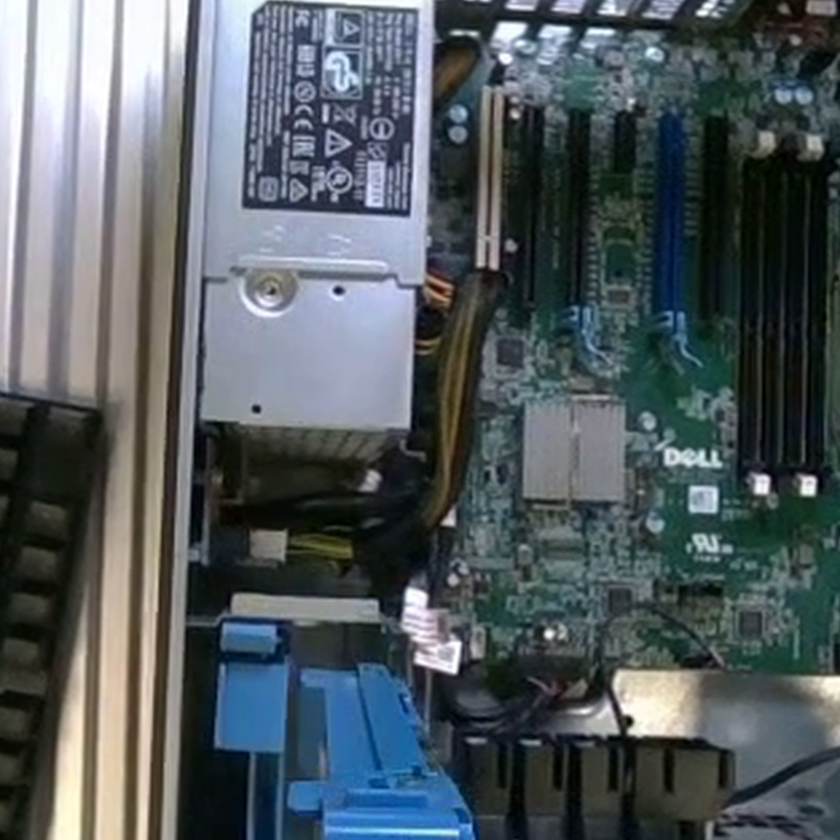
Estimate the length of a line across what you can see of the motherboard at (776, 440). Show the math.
True size ~ 28.8 cm
Endpoints: (776, 30), (776, 672)
Size in pixels = 672 - 30 = 642 px
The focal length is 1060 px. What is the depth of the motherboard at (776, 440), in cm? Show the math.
Distance from the camera = focal length * true size / size in pixels = 1060 * 28.8 / 642 = 47.6 cm
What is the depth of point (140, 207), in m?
0.485
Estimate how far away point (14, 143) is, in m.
0.483
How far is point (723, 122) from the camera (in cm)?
46.5
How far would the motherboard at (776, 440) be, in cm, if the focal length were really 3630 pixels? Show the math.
Distance from the camera = focal length * true size / size in pixels = 3630 * 28.8 / 642 = 162.8 cm
